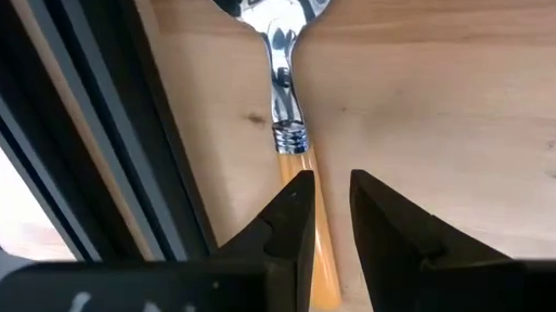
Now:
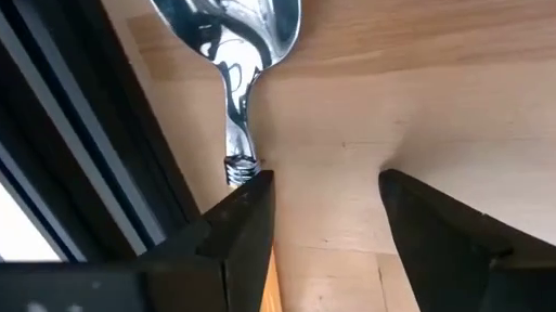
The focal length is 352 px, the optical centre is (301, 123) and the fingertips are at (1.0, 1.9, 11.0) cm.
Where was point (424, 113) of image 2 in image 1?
[423, 85]
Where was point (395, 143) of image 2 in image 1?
[393, 112]
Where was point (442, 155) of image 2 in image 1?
[435, 127]
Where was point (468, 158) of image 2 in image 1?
[457, 131]
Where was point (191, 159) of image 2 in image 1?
[187, 115]
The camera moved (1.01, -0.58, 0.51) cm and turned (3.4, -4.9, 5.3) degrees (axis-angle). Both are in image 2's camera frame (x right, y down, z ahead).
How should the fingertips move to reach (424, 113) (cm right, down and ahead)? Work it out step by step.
Match in image 1: (423, 85)
Lens distortion: small
With the camera's turn undone = (423, 85) rotated by (-3.4, 4.9, -5.3) degrees = (454, 92)
Parallax in x = 454 - 424 = 30 px
Pixels from centre = 454 - 301 = 153 px
Depth = (focal length · move right - pixels from centre · move ahead) / parallax = (352 · 1.01 - 153 · 0.51) / 30 = (355.52 - 78.03) / 30 = 277.49 / 30 = 9.2 cm
Right of the camera = (x - centre x) · depth / focal length = (424 - 301) · 9.2 / 352 = 3.2 cm
Down from the camera = (y - centre y) · depth / focal length = (113 - 123) · 9.2 / 352 = -0.3 cm
From the fingertips = (right, down, depth) - fingertips = (3.2, -0.3, 9.2) - (1.0, 1.9, 11.0) = (2.2, -2.2, -1.8) cm
Between the fingers? no
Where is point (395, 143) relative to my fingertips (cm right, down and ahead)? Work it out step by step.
Match in image 1: (393, 112)
Lens distortion: small
With the camera's turn undone = (393, 112) rotated by (-3.4, 4.9, -5.3) degrees = (425, 123)
Parallax in x = 425 - 395 = 30 px
Pixels from centre = 425 - 301 = 124 px
Depth = (focal length · move right - pixels from centre · move ahead) / parallax = (352 · 1.01 - 124 · 0.51) / 30 = (355.52 - 63.24) / 30 = 292.28 / 30 = 9.7 cm
Right of the camera = (x - centre x) · depth / focal length = (395 - 301) · 9.7 / 352 = 2.6 cm
Down from the camera = (y - centre y) · depth / focal length = (143 - 123) · 9.7 / 352 = 0.6 cm
From the fingertips = (right, down, depth) - fingertips = (2.6, 0.6, 9.7) - (1.0, 1.9, 11.0) = (1.6, -1.3, -1.3) cm
Between the fingers? maybe
